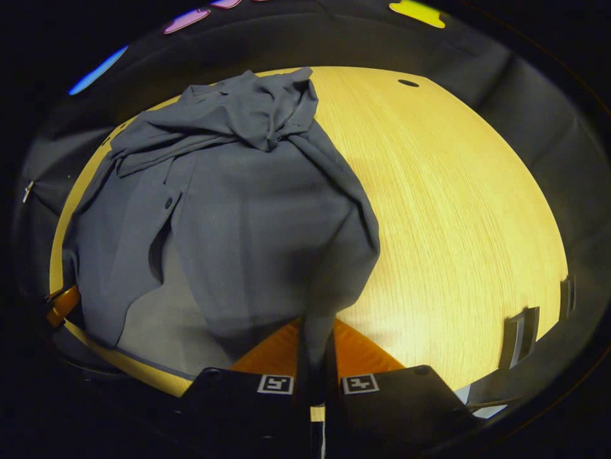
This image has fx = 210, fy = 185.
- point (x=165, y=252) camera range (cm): 16.6
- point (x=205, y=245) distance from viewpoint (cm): 16.3
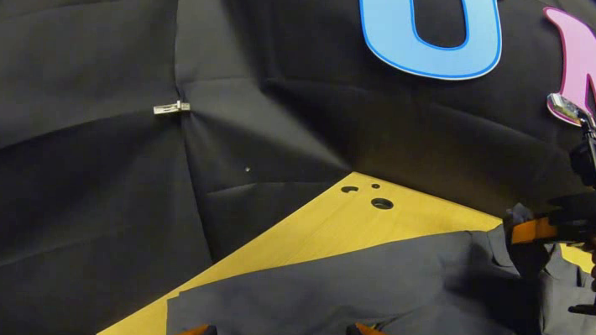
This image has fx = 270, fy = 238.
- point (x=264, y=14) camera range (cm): 62.0
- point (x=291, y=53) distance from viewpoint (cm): 64.2
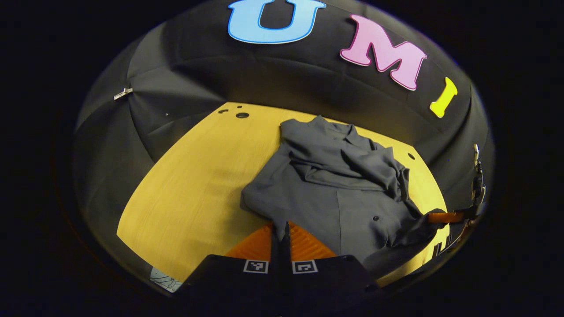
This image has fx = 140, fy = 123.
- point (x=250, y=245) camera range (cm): 9.8
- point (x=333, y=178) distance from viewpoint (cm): 31.6
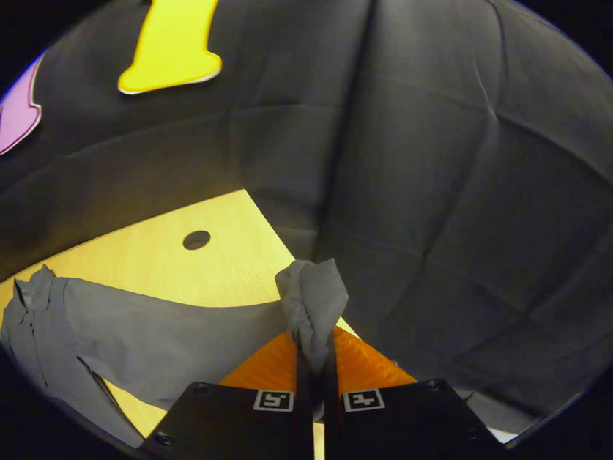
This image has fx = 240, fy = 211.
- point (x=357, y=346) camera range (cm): 10.7
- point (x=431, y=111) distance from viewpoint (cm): 29.6
